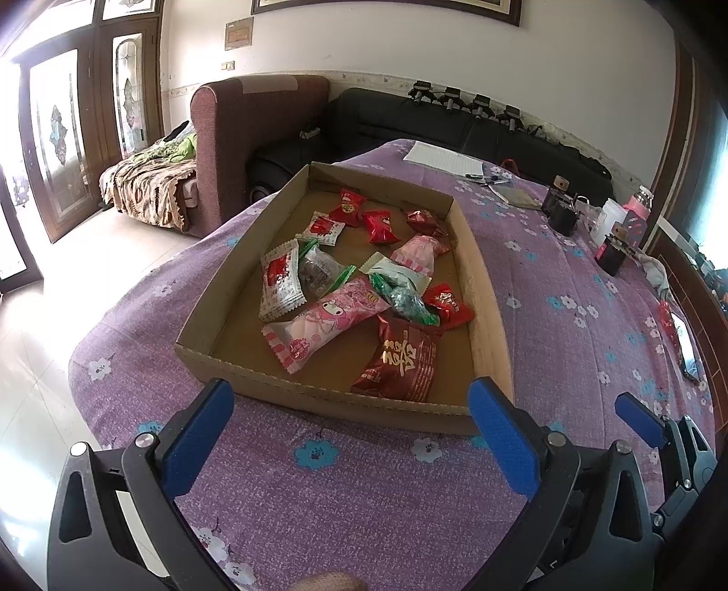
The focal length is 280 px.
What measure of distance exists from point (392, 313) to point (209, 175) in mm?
1342

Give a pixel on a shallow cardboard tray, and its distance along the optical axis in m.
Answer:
(489, 328), 0.195 m

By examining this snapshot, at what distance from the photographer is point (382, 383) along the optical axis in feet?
0.544

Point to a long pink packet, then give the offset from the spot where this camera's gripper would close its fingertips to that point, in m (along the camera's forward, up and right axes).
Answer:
(328, 318), offset (0.059, 0.020, -0.015)

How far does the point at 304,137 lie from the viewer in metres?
1.401

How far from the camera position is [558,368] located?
0.204 metres

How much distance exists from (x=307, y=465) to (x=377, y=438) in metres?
0.046

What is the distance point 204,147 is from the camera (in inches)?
41.77

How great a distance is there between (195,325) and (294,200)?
209 millimetres

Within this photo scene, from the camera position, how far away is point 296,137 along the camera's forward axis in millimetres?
1397

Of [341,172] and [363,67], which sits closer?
[341,172]

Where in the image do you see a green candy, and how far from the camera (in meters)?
[405,298], 0.215 meters

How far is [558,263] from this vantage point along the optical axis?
1.093 feet

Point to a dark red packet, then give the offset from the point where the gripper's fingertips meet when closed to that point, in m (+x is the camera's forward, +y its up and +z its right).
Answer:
[401, 359], offset (0.042, -0.004, 0.032)

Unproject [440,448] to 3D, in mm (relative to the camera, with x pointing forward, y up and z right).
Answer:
(152, -95, 57)

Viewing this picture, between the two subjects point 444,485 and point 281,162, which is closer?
point 444,485

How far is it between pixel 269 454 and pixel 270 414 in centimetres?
2.6

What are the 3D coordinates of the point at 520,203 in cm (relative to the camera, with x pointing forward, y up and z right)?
(47.8, 19.3, 34.9)

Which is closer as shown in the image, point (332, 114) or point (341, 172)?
point (341, 172)

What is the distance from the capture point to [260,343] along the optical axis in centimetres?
18.8

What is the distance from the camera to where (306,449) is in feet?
0.468
